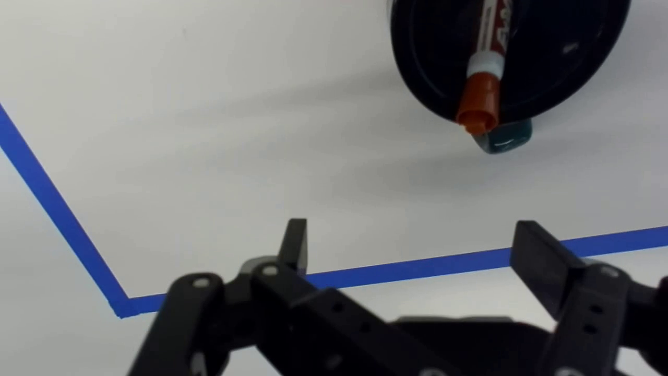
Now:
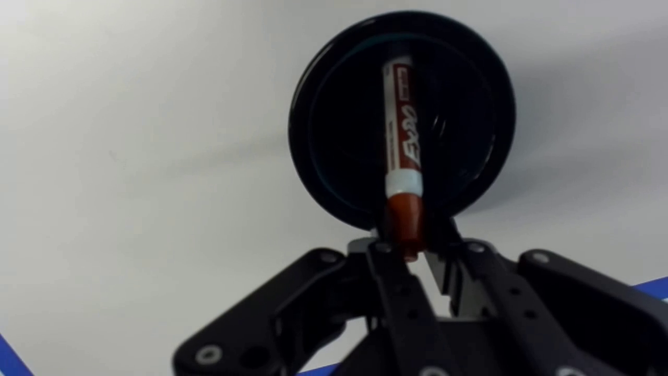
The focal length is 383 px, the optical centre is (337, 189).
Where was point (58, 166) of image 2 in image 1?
[132, 40]
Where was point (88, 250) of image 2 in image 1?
[153, 130]
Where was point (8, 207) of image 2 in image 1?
[81, 77]
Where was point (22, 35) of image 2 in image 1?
out of view
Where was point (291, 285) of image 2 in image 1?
on the gripper
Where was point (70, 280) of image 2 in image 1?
[134, 158]
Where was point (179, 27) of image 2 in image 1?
out of view
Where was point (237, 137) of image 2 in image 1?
[312, 27]
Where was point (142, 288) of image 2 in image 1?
[200, 173]
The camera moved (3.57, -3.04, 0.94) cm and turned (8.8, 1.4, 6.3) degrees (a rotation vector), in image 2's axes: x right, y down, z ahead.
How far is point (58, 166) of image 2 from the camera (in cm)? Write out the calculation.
Match in image 1: (132, 40)
Lens distortion: small
Without the rotation = (132, 40) rotated by (-8.8, -1.4, -6.3) degrees = (117, 126)
Parallax in x = 117 − 58 = 59 px
Pixels from centre = 117 − 337 = -220 px
Depth = (focal length × move right − pixels from centre × move ahead) / parallax = (383 × 3.57 − (-220) × 0.94) / 59 = (1367.31 − (-206.8)) / 59 = 1574.11 / 59 = 26.7 cm
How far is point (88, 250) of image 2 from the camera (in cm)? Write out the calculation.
Match in image 1: (153, 130)
Lens distortion: small
Without the rotation = (153, 130) rotated by (-8.8, -1.4, -6.3) degrees = (141, 210)
Parallax in x = 141 − 88 = 53 px
Pixels from centre = 141 − 337 = -196 px
Depth = (focal length × move right − pixels from centre × move ahead) / parallax = (383 × 3.57 − (-196) × 0.94) / 53 = (1367.31 − (-184.24)) / 53 = 1551.55 / 53 = 29.3 cm
